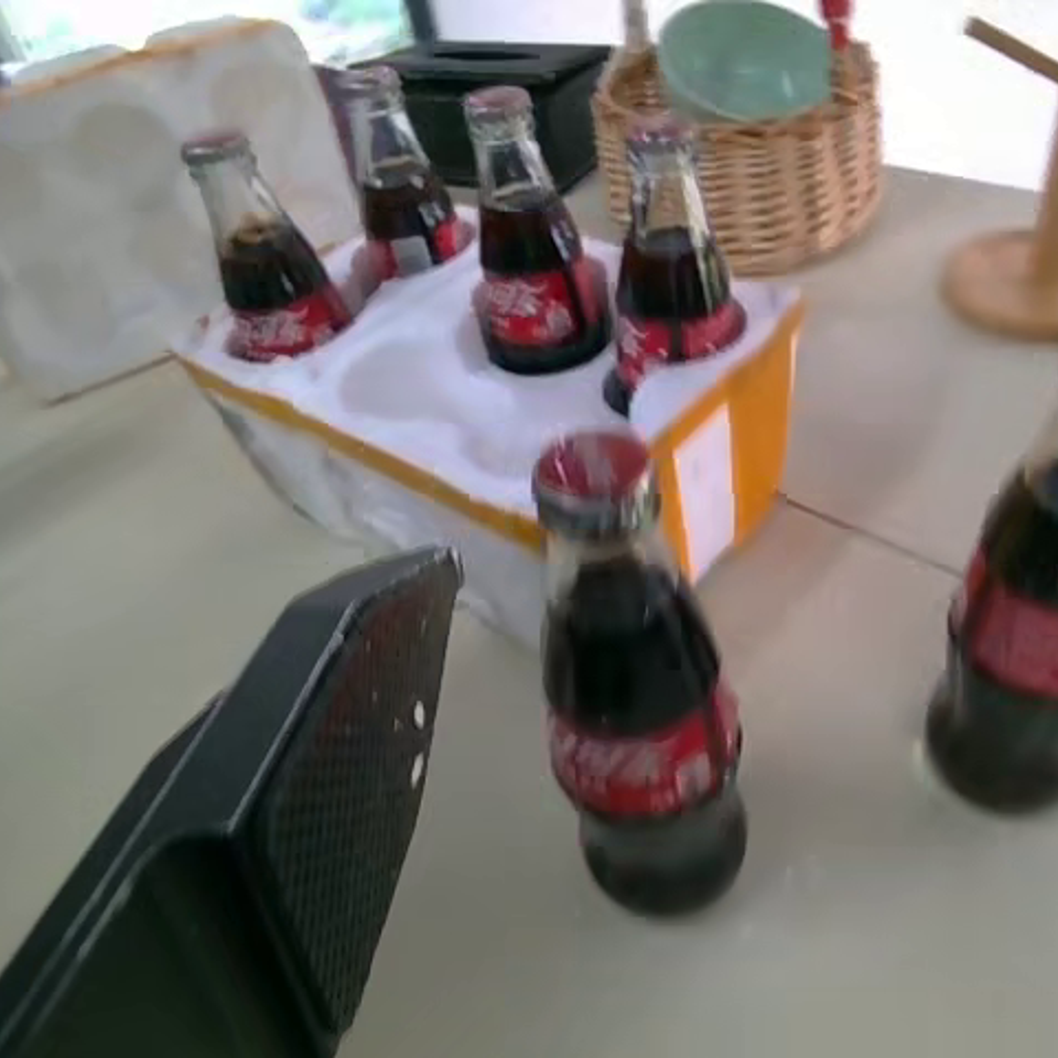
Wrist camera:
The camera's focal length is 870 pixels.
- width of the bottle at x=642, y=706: 46 millimetres
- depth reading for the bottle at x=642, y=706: 219 millimetres
